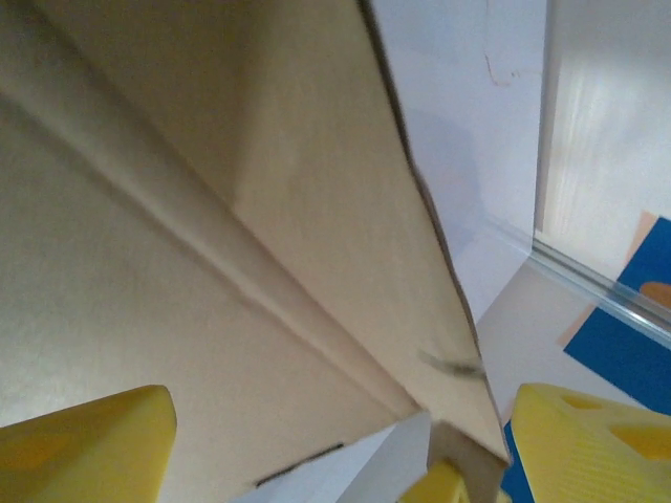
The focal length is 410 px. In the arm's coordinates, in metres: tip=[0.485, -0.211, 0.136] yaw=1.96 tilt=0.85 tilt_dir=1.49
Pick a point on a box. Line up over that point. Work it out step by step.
Box: at (211, 241)
Going straight down, the gripper lands at: (127, 202)
Gap right in the picture ≈ 0.024 m
Gap up in the picture ≈ -0.034 m
Picture right, in the arm's axes = (cos(yaw), sin(yaw)) = (cos(1.96), sin(1.96)) = (-0.379, 0.925)
Picture up, in the arm's axes = (-sin(yaw), cos(yaw)) = (-0.925, -0.379)
Move = gap right × picture right + gap up × picture up = 0.024 × (-0.379, 0.925) + (-0.034) × (-0.925, -0.379) = (0.022, 0.035) m
Target = tip + move = (0.485, -0.211) + (0.022, 0.035) = (0.507, -0.176) m
Distance to move = √(0.022² + 0.035²) = 0.041 m
Already lined up (within 0.02 m)? 0.041 ≥ 0.02, so no
